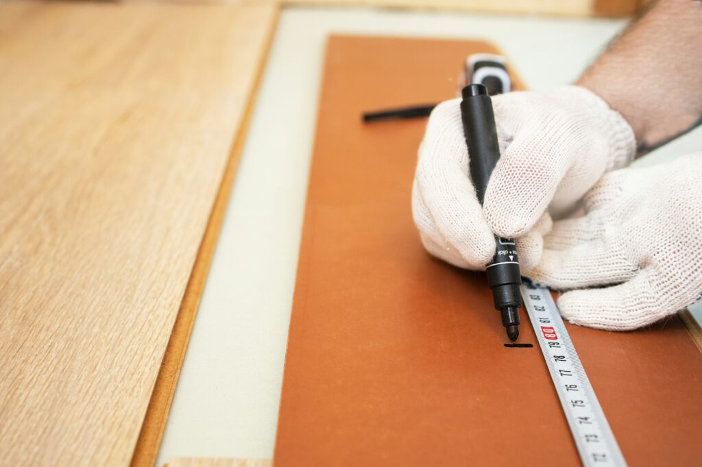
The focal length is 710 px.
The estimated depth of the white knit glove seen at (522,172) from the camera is 37 cm.
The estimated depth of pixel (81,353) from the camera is 38 cm.
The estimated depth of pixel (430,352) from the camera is 38 cm.
